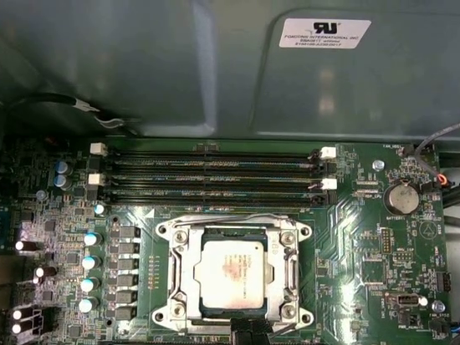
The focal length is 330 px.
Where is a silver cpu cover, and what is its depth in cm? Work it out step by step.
Location: (247, 276)
Opposite edges: (168, 275), (298, 273)
Apparent size = sqrt((298 - 168)^2 + (275 - 273)^2) = 130 px
Actual size ≈ 8.3 cm
Distance from the camera = focal length * actual size / apparent size = 330 * 8.3 / 130 = 21.1 cm
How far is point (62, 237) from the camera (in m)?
0.216
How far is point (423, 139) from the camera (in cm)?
22.3
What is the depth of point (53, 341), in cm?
20.7
